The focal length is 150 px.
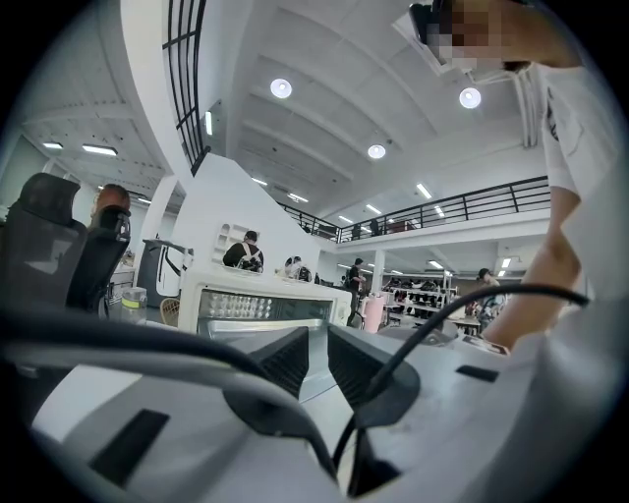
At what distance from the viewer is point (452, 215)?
10.004 feet

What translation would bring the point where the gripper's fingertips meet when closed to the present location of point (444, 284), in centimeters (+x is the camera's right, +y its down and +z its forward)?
(303.0, 70.4, 272.9)

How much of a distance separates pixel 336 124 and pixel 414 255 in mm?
4947

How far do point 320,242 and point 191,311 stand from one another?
5.973 meters

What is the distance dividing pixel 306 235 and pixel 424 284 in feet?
11.916

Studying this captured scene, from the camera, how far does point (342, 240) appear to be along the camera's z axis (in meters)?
6.942

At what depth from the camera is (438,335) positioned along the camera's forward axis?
0.400 feet

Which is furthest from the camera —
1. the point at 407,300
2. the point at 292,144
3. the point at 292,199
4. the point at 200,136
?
the point at 292,199

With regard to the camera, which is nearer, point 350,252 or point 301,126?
point 301,126

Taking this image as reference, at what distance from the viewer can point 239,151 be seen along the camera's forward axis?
4930 millimetres

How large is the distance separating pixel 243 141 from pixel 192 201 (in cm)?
344.4

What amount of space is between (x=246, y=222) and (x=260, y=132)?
3457 millimetres

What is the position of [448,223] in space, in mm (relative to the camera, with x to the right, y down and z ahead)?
(3314, -736, 2967)

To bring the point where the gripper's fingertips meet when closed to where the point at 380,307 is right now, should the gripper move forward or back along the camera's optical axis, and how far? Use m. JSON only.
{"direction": "forward", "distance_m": 0.641}

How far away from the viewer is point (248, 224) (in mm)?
3491

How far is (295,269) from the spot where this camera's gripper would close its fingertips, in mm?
3363

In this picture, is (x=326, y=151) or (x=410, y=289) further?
(x=326, y=151)

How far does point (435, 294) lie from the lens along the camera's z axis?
298.7cm

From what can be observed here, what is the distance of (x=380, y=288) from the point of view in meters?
4.307

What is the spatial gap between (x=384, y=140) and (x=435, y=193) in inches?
107.27

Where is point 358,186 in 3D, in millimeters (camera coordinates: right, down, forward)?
(1698, -2736, 5665)

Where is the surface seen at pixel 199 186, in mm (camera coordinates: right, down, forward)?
(-2935, -1662, 2936)

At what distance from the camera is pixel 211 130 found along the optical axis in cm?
334.9

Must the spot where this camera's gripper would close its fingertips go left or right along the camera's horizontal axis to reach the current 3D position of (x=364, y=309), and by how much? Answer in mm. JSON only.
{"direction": "right", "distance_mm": 255}

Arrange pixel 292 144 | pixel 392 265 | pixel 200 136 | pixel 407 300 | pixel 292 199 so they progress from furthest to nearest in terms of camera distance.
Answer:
pixel 292 199, pixel 392 265, pixel 292 144, pixel 407 300, pixel 200 136

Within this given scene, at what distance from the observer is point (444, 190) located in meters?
4.160

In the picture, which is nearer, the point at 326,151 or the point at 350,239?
the point at 326,151
